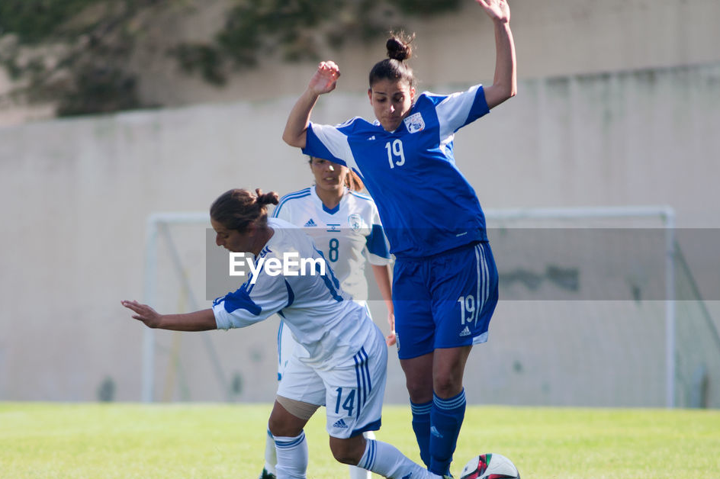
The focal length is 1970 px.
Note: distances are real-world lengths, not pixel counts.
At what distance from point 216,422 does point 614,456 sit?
22.9ft

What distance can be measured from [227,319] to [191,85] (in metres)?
32.2

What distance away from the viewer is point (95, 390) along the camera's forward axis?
35201mm

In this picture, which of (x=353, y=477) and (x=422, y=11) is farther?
(x=422, y=11)

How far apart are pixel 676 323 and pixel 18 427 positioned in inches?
452

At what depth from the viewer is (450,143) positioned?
30.9 ft

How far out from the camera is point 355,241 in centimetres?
1145

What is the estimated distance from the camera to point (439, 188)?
9.16m

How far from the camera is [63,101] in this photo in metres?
40.6

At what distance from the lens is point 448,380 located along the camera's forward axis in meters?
9.05

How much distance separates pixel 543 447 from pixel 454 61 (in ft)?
71.7

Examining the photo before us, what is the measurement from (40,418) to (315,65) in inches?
669

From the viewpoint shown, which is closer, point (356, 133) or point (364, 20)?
point (356, 133)

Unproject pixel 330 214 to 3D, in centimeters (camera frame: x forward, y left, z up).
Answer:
(1149, 17, 14)

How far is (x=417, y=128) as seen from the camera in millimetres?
9235

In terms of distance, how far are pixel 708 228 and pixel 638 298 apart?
11.3ft

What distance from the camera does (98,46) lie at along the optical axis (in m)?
40.6

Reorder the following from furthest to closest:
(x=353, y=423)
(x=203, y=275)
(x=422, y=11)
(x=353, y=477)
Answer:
(x=422, y=11) → (x=203, y=275) → (x=353, y=477) → (x=353, y=423)

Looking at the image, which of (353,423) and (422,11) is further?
(422,11)

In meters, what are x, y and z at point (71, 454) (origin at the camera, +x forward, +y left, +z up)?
(15.47, 2.28, -1.69)

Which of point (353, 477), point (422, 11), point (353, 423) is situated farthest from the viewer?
point (422, 11)

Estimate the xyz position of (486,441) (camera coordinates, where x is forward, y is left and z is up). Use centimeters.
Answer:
(1725, -111, -177)

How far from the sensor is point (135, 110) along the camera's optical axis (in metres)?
38.0
